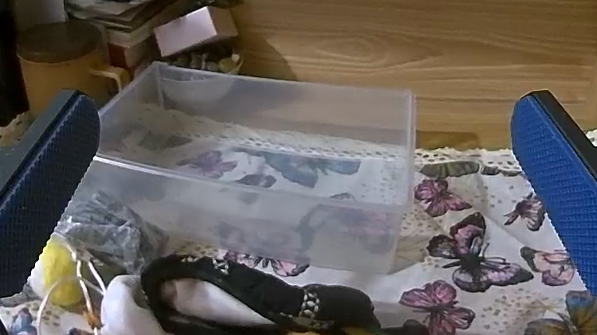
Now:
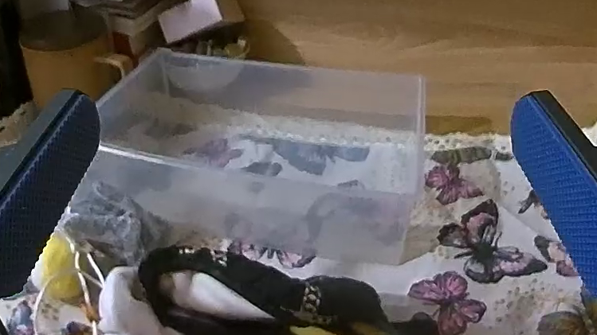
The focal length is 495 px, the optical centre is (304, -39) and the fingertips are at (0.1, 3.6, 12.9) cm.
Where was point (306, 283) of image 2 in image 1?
[304, 289]
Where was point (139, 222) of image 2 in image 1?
[138, 231]
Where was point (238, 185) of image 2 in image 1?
[232, 196]
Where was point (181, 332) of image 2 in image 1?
out of view
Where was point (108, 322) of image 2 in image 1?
[110, 328]
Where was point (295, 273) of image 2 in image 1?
[291, 281]
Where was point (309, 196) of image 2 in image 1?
[302, 207]
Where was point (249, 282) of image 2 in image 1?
[249, 288]
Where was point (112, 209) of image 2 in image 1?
[112, 219]
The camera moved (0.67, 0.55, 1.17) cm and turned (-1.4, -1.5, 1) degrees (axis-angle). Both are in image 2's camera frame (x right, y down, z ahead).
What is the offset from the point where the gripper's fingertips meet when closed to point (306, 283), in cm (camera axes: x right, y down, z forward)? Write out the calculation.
Match in image 1: (304, 289)
Lens distortion: significant, but it mostly cancels in the depth
With the camera's turn undone = (304, 289) rotated by (1.4, 1.5, -1) degrees = (322, 272)
Shift in x = 322 − 306 = 16 px
Pixels from centre = 322 − 304 = 18 px
Depth = (focal length × move right − pixels from centre × move ahead) ÷ shift = (495 × 0.67 − 18 × 1.17) ÷ 16 = (331.65 − 21.06) ÷ 16 = 310.59 ÷ 16 = 19.4 cm
Right of the camera ≈ 0.1 cm
Down from the camera ≈ 15.0 cm
Offset = (right, down, depth) − fingertips = (0.1, 15.0, 19.4) − (0.1, 3.6, 12.9) = (0.0, 11.4, 6.5) cm
Between the fingers? no
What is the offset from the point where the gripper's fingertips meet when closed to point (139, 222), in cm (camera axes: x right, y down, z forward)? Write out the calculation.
Match in image 1: (138, 231)
Lens distortion: too large to triangulate
Depth by eye ≈ 28.5 cm
Right of the camera ≈ -11.1 cm
Down from the camera ≈ 17.6 cm
Offset = (right, down, depth) − fingertips = (-11.1, 17.6, 28.5) − (0.1, 3.6, 12.9) = (-11.2, 14.0, 15.6) cm
Between the fingers? no
